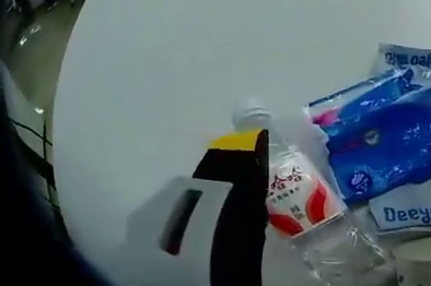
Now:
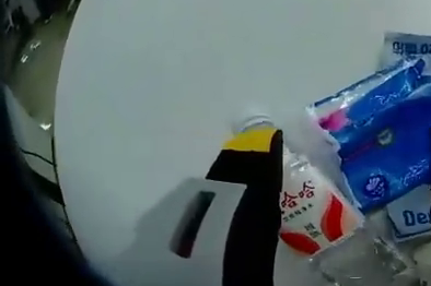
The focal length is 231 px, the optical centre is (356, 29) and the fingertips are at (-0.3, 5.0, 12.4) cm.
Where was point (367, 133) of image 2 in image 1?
[354, 130]
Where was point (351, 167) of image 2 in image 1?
[338, 161]
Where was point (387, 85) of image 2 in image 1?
[377, 91]
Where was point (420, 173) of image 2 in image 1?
[402, 172]
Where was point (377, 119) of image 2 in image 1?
[366, 119]
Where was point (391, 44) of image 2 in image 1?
[383, 54]
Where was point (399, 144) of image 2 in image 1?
[385, 145]
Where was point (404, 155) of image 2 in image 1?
[389, 155]
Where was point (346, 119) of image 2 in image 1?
[336, 118]
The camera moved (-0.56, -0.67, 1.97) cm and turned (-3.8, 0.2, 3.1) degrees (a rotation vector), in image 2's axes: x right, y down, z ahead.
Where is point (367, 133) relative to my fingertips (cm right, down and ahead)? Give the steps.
Match in image 1: (354, 130)
Lens distortion: small
With the camera's turn undone = (354, 130) rotated by (3.8, -0.2, -3.1) degrees = (358, 112)
Parallax in y = 112 - 133 = -21 px
Pixels from centre = 112 - 29 = 83 px
Depth = (focal length · move down - pixels from centre · move ahead) / parallax = (231 · (-0.67) - 83 · 1.97) / (-21) = (-154.77 - 163.51) / (-21) = -318.28 / (-21) = 15.2 cm
Right of the camera ≈ 0.7 cm
Down from the camera ≈ 7.4 cm
Offset = (right, down, depth) - fingertips = (0.7, 7.4, 15.2) - (-0.3, 5.0, 12.4) = (1.0, 2.4, 2.8) cm
Between the fingers? no
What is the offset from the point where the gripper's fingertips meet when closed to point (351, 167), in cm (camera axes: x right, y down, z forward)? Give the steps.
Match in image 1: (338, 161)
Lens distortion: large, but it has little effect on this depth
With the camera's turn undone = (338, 161) rotated by (3.8, -0.2, -3.1) degrees = (344, 142)
Parallax in y = 142 - 167 = -25 px
Pixels from centre = 142 - 29 = 113 px
Depth = (focal length · move down - pixels from centre · move ahead) / parallax = (231 · (-0.67) - 113 · 1.97) / (-25) = (-154.77 - 222.61) / (-25) = -377.38 / (-25) = 15.1 cm
Right of the camera ≈ -0.4 cm
Down from the camera ≈ 10.4 cm
Offset = (right, down, depth) - fingertips = (-0.4, 10.4, 15.1) - (-0.3, 5.0, 12.4) = (-0.1, 5.4, 2.7) cm
Between the fingers? no
